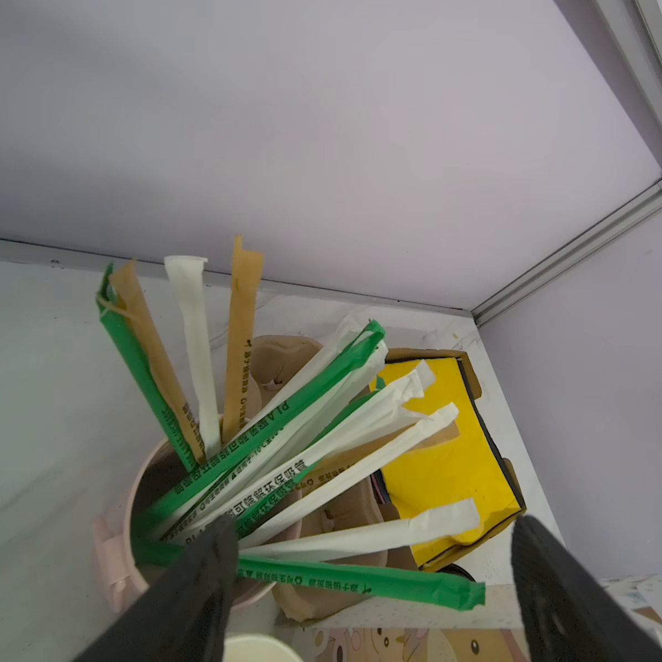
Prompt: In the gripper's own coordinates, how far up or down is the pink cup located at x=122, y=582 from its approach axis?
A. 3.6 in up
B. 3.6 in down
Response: B. 3.6 in down

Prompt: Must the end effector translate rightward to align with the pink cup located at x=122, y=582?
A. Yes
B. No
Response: B. No

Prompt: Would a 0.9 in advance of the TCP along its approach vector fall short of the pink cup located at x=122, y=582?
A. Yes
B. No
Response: A. Yes

